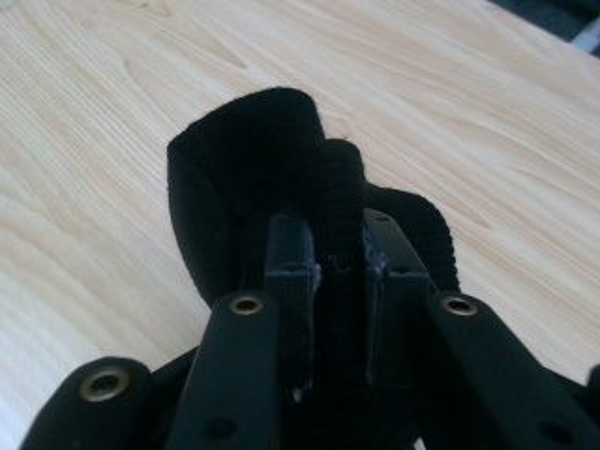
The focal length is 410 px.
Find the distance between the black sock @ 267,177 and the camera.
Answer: 99 mm
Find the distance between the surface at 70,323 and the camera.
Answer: 173 mm
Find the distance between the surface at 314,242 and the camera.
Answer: 87 mm
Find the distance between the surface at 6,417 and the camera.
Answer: 153 mm
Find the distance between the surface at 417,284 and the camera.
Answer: 73 mm
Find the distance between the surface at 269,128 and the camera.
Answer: 103 mm
